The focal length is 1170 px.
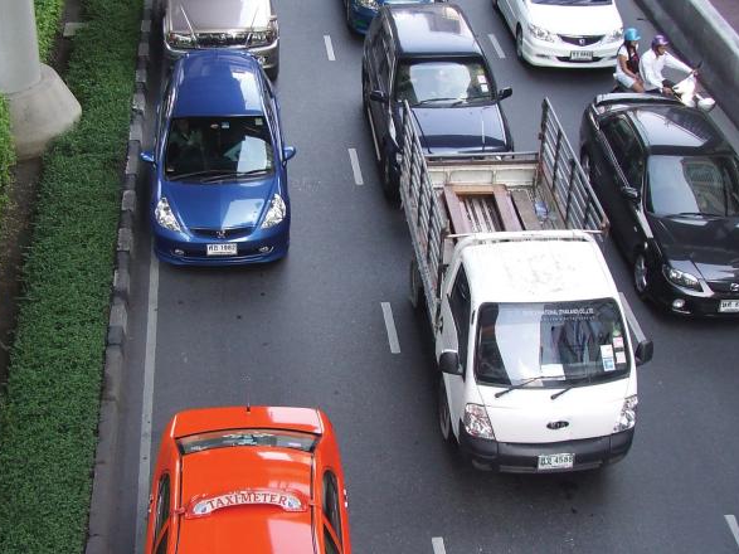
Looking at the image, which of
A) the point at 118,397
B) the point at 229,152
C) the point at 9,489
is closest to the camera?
the point at 9,489

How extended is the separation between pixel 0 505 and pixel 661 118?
375 inches

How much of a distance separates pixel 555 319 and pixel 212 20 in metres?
9.65

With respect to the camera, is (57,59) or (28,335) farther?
(57,59)

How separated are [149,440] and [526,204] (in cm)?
495

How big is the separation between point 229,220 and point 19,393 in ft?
11.8

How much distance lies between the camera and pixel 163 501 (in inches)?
368

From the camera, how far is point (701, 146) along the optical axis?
1470 centimetres

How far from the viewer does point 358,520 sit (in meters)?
11.0

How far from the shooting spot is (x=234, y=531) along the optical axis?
8.67 metres

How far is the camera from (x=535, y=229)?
41.9 feet

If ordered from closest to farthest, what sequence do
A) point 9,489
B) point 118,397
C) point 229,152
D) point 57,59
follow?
point 9,489, point 118,397, point 229,152, point 57,59

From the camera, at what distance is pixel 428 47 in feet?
53.6

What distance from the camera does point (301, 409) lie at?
10.5 metres

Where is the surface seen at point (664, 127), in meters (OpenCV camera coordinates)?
(3.79, -1.92, 15.00)

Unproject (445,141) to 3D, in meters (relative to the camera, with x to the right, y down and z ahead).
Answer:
(0.97, -1.74, 15.03)

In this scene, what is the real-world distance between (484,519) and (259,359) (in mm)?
3332

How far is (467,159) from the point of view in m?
13.5

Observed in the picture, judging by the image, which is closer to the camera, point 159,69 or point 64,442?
point 64,442

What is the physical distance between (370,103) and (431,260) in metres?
5.33

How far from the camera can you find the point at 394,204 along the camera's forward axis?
1577 centimetres

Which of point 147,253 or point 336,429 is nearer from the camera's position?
point 336,429

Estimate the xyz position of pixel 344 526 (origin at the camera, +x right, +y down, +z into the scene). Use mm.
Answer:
(-203, 2014, 9434)
